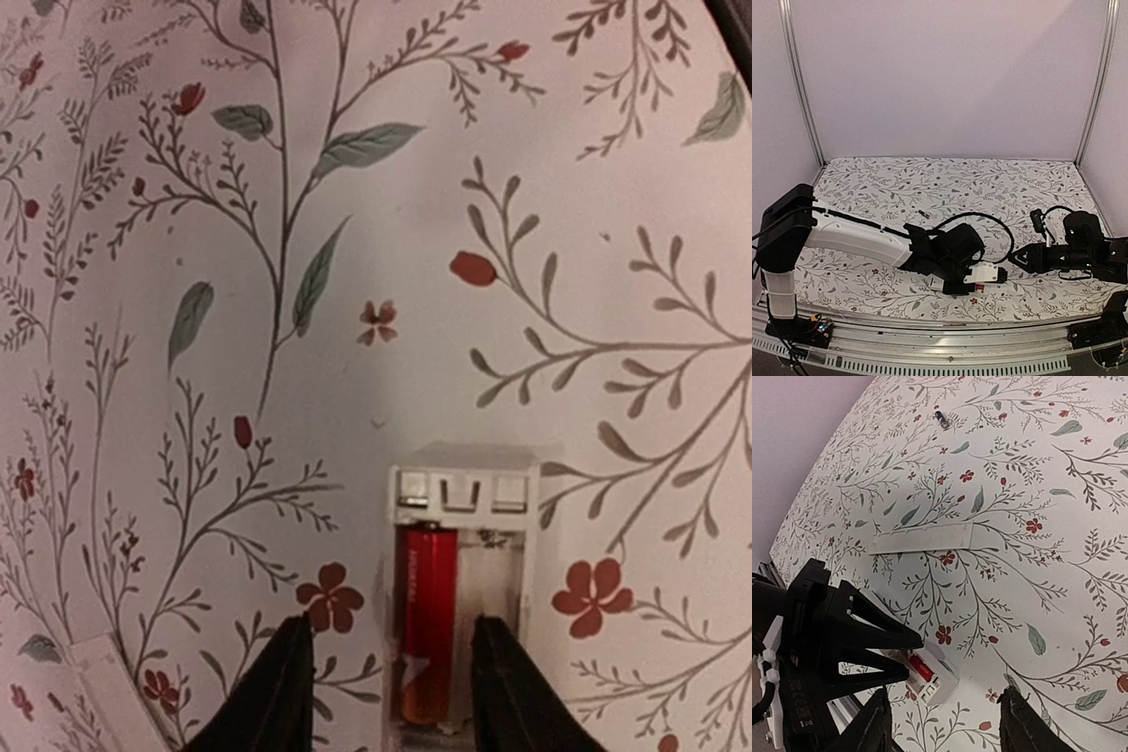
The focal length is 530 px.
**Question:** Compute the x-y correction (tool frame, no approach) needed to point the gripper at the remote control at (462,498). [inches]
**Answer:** 0.6 inches to the right and 0.4 inches up

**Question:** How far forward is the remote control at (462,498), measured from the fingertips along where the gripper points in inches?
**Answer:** 1.2 inches

